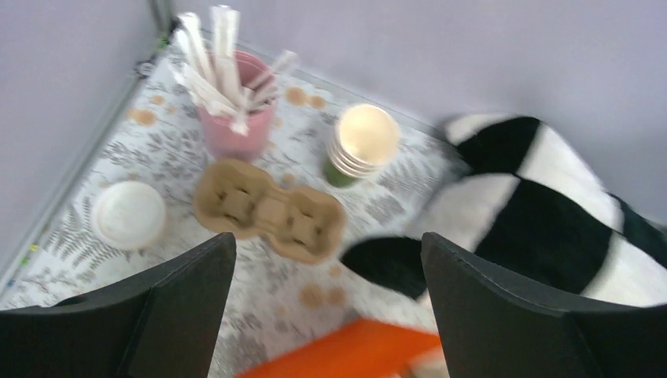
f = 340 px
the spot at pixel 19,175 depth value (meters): 0.427
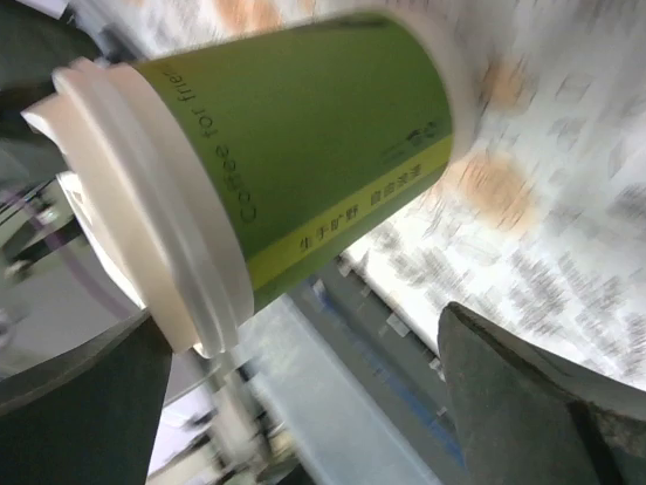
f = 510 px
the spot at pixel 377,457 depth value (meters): 0.439
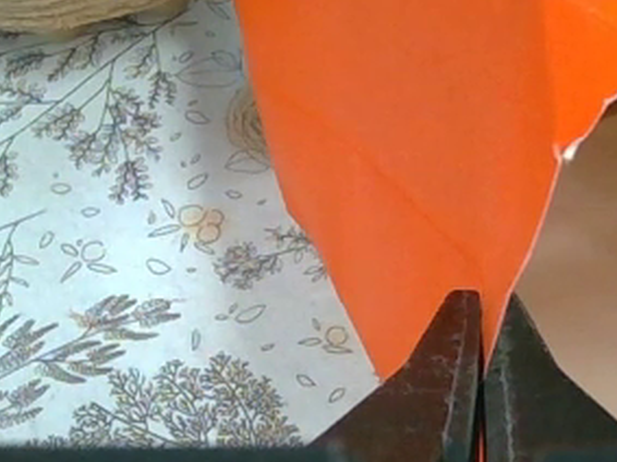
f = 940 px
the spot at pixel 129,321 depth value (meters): 0.356
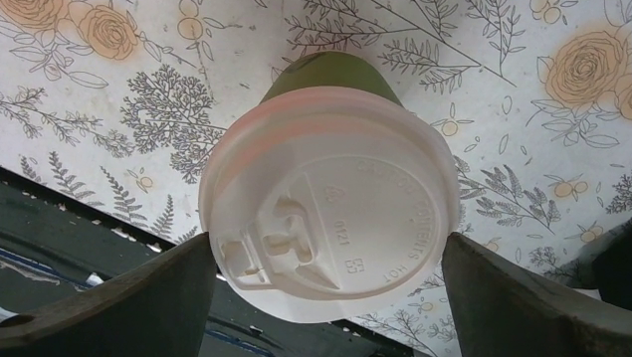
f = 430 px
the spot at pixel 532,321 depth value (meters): 0.080
